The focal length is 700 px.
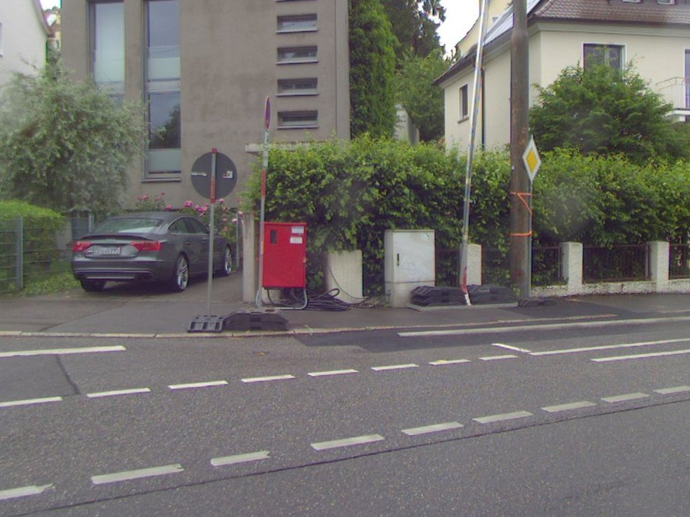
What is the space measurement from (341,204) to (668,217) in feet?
25.4

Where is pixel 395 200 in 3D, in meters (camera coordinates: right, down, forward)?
(0.84, -0.94, 11.71)

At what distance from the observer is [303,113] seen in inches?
733

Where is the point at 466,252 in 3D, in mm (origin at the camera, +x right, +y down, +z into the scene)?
(2150, -104, 12354)

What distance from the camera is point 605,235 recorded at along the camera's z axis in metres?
13.7

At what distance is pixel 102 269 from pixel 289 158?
360 cm

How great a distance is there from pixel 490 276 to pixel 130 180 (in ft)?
35.9

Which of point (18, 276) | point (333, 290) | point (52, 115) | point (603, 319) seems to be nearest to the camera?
point (603, 319)

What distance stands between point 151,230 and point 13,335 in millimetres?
4039

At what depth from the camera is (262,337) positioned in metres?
8.55

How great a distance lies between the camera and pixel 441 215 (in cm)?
1216

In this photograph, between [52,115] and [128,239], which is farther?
[52,115]

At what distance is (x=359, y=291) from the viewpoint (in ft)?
37.5

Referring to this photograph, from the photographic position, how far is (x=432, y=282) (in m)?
11.3

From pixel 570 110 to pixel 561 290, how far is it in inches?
276

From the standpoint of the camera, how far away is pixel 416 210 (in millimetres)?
11926

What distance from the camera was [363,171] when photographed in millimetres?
11098

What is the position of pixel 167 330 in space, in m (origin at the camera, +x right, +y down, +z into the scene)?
(-2.16, 0.85, 8.60)

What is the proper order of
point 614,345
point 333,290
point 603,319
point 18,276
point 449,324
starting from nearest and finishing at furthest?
1. point 614,345
2. point 449,324
3. point 603,319
4. point 333,290
5. point 18,276

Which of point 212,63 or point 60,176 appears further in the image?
point 212,63

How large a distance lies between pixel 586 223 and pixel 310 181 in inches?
231

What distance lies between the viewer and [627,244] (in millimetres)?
14978

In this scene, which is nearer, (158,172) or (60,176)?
(60,176)
